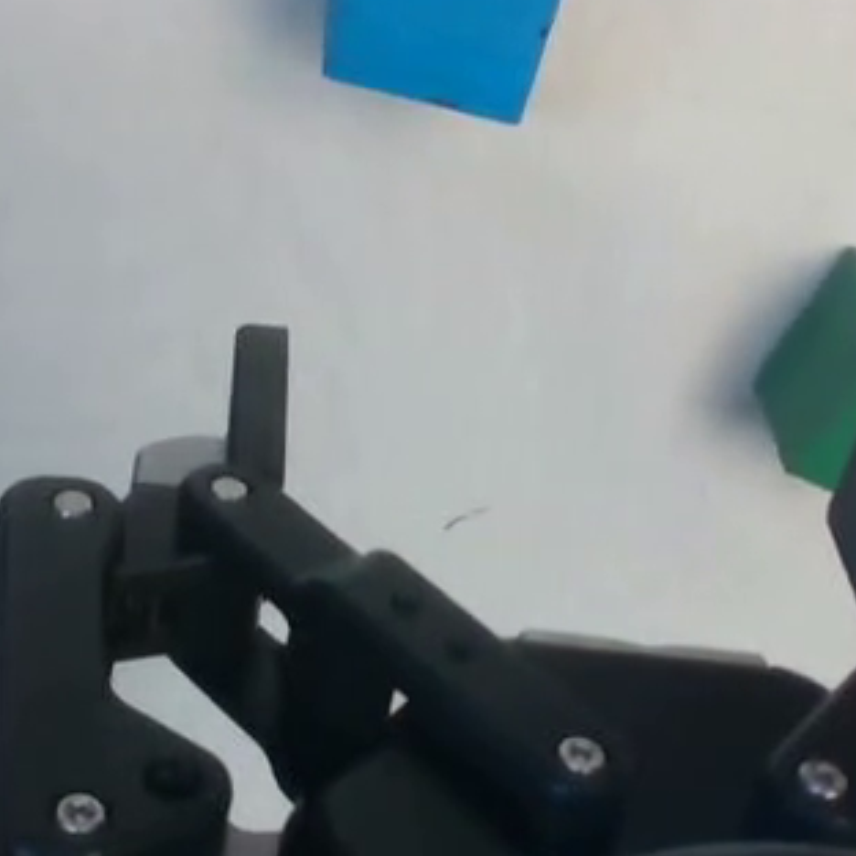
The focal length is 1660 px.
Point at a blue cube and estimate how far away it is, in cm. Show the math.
Pixel: (445, 31)
Opposite edges: (322, 39), (547, 39)
Span in pixels = 547 − 322 = 225 px
True span ≈ 5.3 cm
Distance from the camera = focal length × true span / span in pixels = 1660 × 5.3 / 225 = 39.1 cm
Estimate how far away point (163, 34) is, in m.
0.442
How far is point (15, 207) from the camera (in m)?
0.474
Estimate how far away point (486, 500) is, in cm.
53.9
